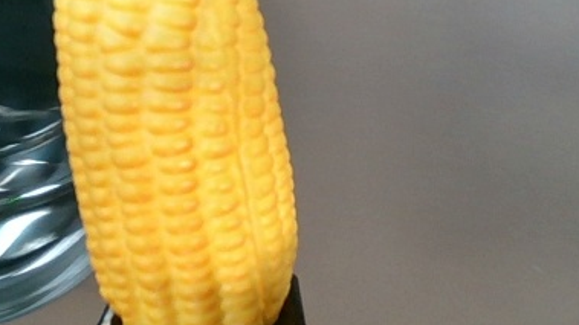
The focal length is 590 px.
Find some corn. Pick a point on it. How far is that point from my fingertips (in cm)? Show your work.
Where the fingertips would meet: at (209, 301), depth ~ 16.4 cm
Corn: at (177, 151), depth ~ 11.1 cm
Forward = object depth - fingertip depth = 11.1 - 16.4 = -5.3 cm
Right of the fingertips ~ -0.2 cm
Down from the fingertips ~ -4.7 cm
Straight-line distance = sqrt(forward**2 + right**2 + down**2) = sqrt((-5.3)**2 + (-0.2)**2 + (-4.7)**2) = 7.1 cm
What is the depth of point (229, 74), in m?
0.111
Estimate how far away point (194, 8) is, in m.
0.104
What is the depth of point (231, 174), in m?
0.116
